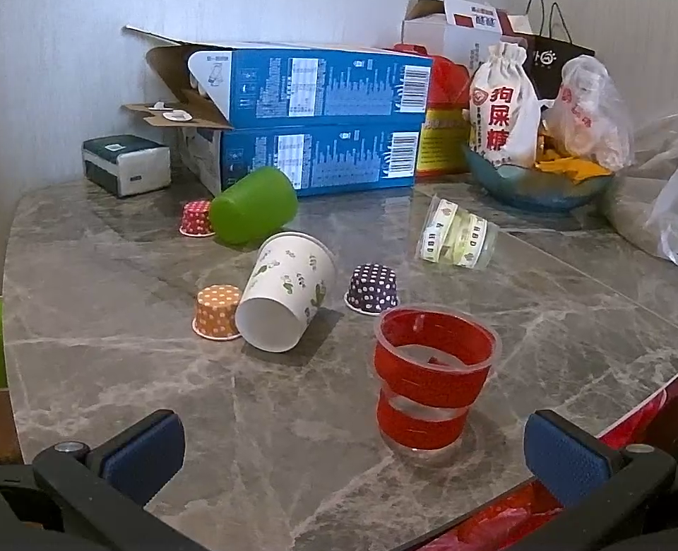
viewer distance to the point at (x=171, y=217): 62 cm.
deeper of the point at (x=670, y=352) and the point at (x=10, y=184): The point at (x=10, y=184).
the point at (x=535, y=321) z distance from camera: 46 cm.
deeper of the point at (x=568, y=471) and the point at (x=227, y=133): The point at (x=227, y=133).
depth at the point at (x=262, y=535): 25 cm.
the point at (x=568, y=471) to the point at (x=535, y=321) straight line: 37 cm.
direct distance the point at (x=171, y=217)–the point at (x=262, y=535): 46 cm.
